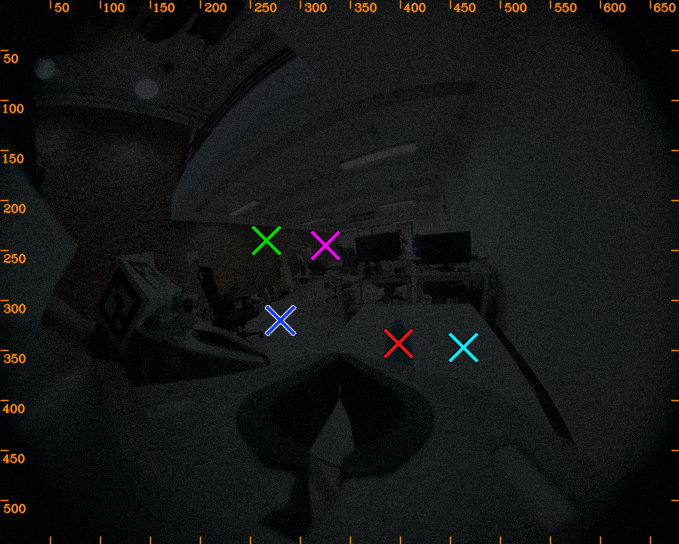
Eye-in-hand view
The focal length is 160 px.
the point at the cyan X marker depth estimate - 40cm.
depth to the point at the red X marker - 35cm.
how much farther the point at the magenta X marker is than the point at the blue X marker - 302cm.
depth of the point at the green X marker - 508cm.
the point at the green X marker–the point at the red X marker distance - 556cm.
